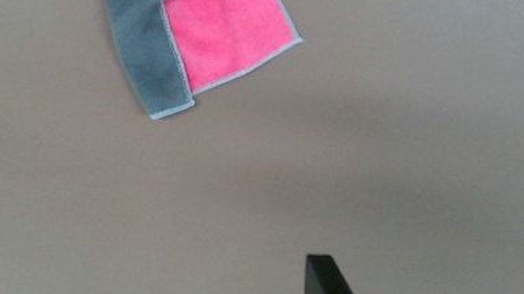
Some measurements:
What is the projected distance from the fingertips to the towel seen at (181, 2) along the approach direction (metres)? 0.365 m from the fingertips.
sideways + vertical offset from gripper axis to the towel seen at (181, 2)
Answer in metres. Shift 0.006 m to the right and 0.087 m up.
